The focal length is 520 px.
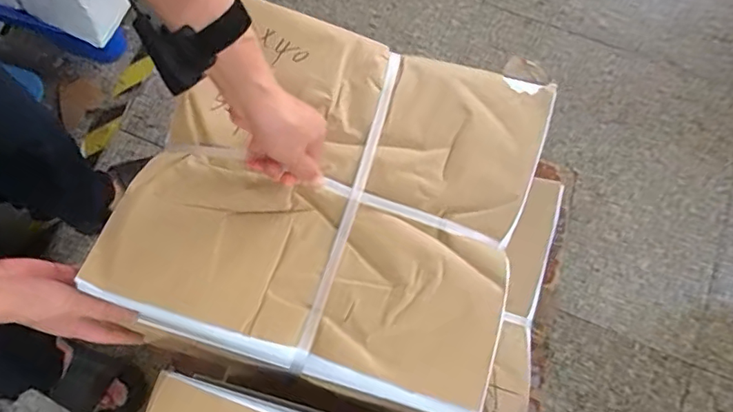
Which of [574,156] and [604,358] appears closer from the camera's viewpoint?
[604,358]

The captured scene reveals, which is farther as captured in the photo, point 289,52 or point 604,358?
point 604,358

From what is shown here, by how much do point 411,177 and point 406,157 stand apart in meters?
0.02

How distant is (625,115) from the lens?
117.7cm

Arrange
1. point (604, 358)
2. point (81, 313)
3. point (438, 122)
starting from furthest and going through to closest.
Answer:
point (604, 358) → point (438, 122) → point (81, 313)

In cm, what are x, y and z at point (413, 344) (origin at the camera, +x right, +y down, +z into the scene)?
(4.4, 13.2, 49.1)

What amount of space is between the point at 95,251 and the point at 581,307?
893 millimetres

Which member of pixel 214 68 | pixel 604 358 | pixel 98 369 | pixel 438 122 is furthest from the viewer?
pixel 604 358

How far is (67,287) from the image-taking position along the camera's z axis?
46.6cm

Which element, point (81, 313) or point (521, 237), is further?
point (521, 237)

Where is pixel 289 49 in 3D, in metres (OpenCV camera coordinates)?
(-0.090, -0.181, 0.597)

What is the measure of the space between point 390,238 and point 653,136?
886 millimetres

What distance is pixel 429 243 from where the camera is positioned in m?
0.53

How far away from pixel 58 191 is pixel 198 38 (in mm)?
560

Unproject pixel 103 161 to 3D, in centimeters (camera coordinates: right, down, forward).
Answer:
(-56.7, -9.6, 106.8)

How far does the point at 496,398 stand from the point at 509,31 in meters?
0.87

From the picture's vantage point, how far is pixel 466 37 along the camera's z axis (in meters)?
1.23

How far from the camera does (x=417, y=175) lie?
1.815ft

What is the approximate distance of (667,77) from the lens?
122.2 centimetres

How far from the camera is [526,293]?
719 millimetres

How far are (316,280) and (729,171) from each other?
3.417ft

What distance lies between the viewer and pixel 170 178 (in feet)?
1.70

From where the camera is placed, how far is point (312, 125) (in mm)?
468
